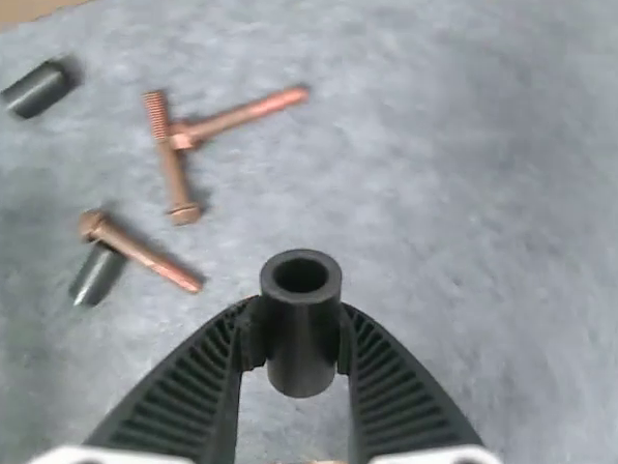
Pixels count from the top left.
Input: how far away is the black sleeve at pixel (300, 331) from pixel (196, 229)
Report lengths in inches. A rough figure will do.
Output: 7 in
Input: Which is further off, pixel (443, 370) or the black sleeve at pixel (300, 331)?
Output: pixel (443, 370)
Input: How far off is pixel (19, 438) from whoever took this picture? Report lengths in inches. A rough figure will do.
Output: 11 in
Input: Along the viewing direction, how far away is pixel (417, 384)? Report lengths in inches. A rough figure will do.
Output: 4 in
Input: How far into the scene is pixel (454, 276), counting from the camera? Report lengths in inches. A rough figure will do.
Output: 10 in
